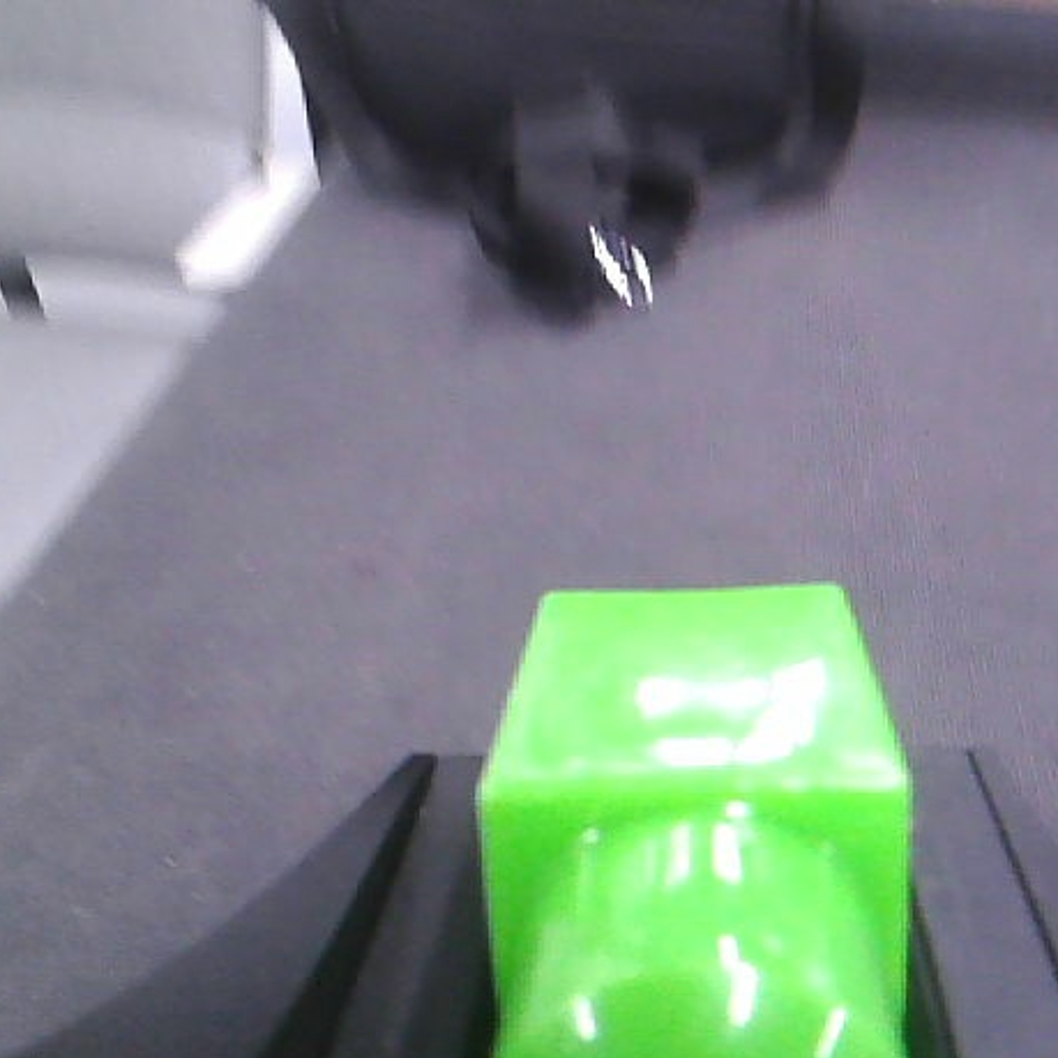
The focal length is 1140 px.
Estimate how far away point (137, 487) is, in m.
0.46
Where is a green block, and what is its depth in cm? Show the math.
Position in the image: (694, 794)
Edge pixels: (485, 851), (909, 845)
Size in the image = √((909 − 485)² + (851 − 845)²) = 424 px
True size ≈ 3.3 cm
Depth = focal length × true size / size in the image = 1140 × 3.3 / 424 = 8.9 cm
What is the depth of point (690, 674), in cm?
10.1
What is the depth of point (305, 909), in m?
0.09
